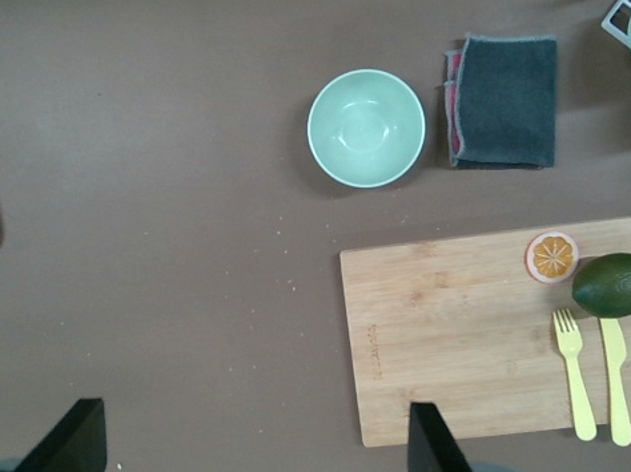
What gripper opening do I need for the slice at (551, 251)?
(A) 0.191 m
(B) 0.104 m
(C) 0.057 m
C
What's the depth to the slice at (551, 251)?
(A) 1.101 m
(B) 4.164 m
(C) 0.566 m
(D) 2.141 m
C
